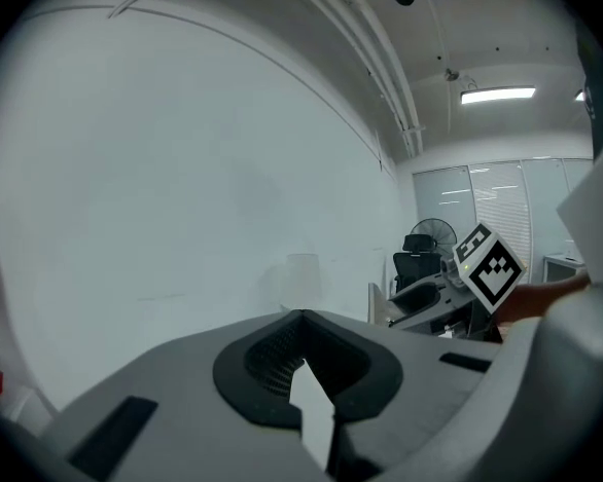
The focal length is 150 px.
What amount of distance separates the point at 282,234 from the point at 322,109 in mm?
929

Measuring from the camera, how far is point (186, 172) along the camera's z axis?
1.157 ft

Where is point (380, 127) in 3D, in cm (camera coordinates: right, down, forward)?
(129.9, -185.9, 204.3)

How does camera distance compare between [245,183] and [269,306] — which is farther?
[269,306]

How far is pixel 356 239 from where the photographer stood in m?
1.074

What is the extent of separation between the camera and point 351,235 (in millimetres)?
1020

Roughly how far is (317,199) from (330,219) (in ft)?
0.471

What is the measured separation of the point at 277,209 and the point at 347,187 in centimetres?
63.4

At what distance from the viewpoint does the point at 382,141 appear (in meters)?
2.009

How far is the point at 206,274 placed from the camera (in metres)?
0.393

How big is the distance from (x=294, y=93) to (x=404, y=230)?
2749 mm

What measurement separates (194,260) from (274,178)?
0.403 meters

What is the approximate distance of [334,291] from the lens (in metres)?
0.858

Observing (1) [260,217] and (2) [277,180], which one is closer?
(1) [260,217]

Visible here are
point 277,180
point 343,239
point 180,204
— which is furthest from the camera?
point 343,239

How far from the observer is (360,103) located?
1.520 metres

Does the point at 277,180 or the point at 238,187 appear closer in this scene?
the point at 238,187

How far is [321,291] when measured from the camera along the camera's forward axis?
0.545 meters

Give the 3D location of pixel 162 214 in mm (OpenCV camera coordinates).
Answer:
(-354, -65, 313)

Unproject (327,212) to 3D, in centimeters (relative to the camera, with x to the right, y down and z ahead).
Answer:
(14.2, -15.6, 82.1)

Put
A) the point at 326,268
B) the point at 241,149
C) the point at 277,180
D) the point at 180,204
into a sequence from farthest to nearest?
1. the point at 326,268
2. the point at 277,180
3. the point at 241,149
4. the point at 180,204

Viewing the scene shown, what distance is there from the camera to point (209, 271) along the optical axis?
0.400m

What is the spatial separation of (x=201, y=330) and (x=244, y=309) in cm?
14.7
